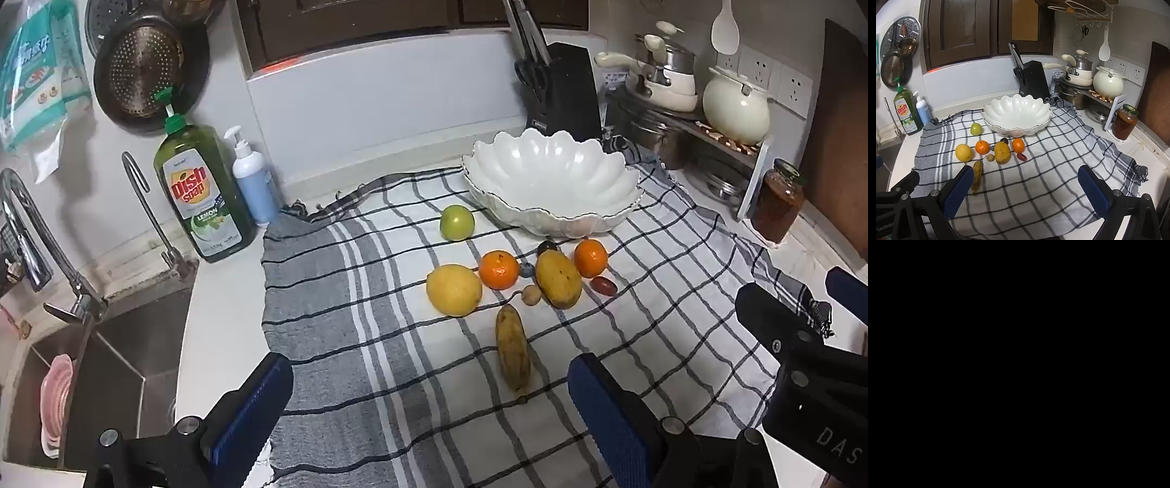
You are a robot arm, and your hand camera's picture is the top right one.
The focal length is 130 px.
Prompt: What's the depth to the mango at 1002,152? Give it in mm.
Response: 356 mm.

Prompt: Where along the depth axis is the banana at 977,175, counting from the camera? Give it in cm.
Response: 29.6 cm.

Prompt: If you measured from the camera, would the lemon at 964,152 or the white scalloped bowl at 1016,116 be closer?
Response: The lemon.

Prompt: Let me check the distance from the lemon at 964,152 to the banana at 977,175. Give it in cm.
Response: 8.4 cm.

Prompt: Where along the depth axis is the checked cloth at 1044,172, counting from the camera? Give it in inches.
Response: 13.1 in.

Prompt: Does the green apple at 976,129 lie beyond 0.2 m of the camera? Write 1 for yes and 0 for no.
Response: 1

